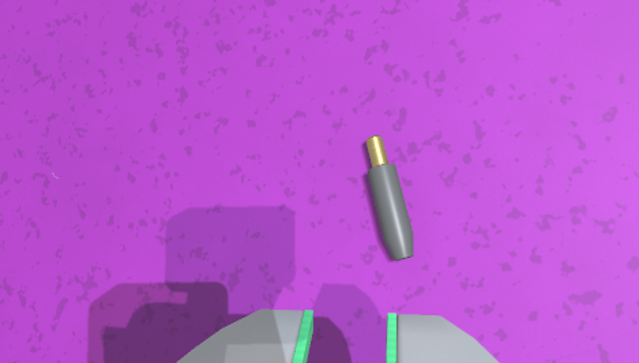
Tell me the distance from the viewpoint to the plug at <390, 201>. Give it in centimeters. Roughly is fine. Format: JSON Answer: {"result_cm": 20}
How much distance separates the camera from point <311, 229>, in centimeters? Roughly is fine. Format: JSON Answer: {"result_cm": 22}
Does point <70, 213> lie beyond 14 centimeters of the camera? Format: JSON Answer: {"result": true}
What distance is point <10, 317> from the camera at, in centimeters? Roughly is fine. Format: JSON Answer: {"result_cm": 27}
